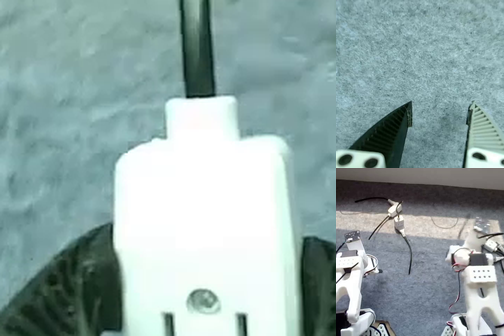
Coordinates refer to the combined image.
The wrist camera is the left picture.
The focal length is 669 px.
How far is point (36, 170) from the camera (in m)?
0.217
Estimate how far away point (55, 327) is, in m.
0.102
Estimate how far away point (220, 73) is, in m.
0.208
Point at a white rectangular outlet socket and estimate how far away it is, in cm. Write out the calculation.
Location: (204, 217)
Edge pixels: (121, 270), (297, 270)
Size in pixels = 297 - 121 = 176 px
Real size: about 3.1 cm
Distance from the camera = focal length * real size / size in pixels = 669 * 3.1 / 176 = 11.8 cm
